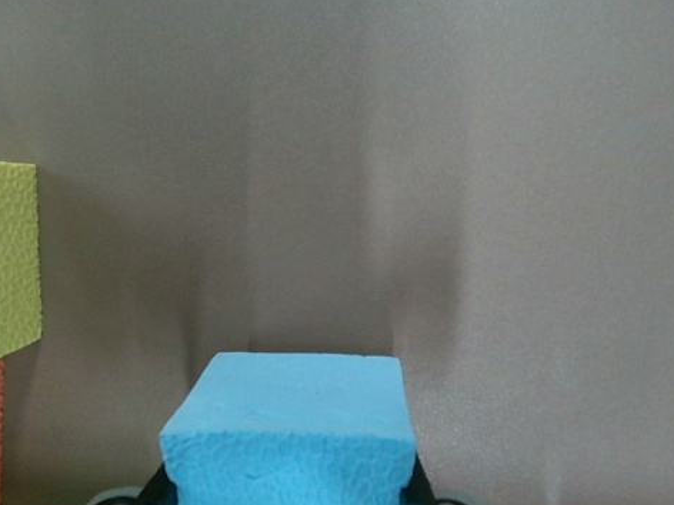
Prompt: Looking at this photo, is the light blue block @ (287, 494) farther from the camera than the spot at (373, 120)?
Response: No

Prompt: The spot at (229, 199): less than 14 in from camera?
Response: Yes

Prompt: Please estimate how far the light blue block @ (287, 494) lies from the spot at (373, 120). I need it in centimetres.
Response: They're about 11.3 cm apart.

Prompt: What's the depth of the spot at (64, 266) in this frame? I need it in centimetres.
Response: Its depth is about 18.7 cm.

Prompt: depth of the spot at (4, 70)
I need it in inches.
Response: The camera is 7.1 in from the spot at (4, 70).

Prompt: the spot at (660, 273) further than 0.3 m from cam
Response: No

